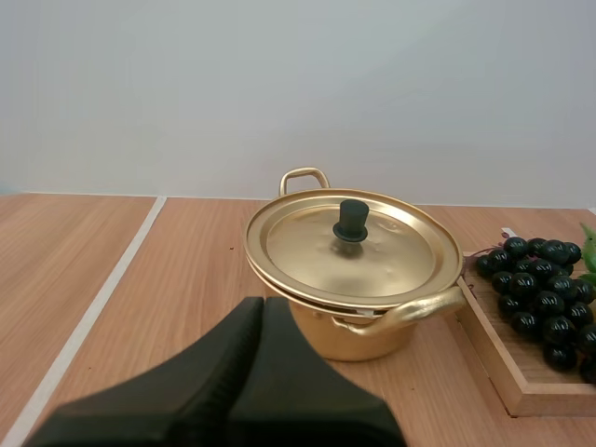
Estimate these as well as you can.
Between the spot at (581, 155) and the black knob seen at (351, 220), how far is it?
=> 40.6 centimeters.
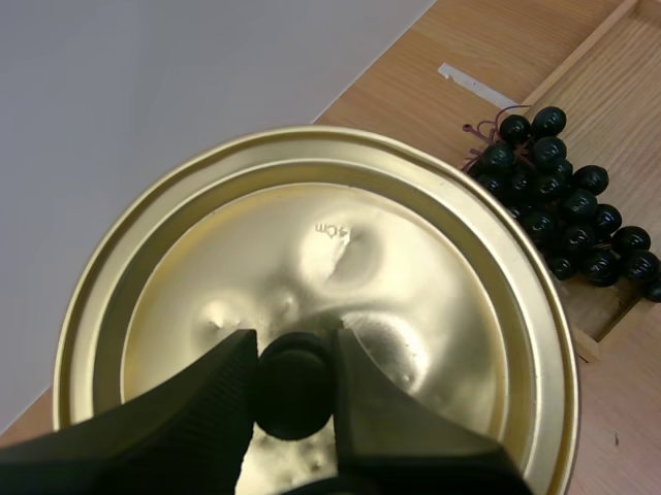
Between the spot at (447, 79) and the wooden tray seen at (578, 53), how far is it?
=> 10.6 centimeters.
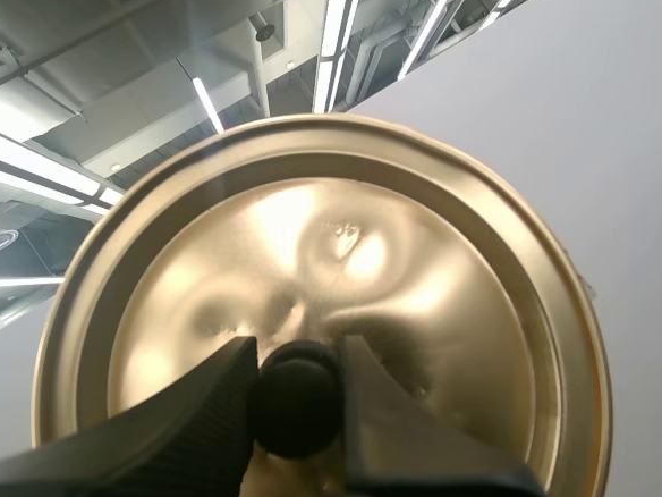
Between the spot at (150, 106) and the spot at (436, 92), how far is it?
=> 262.2 centimeters.
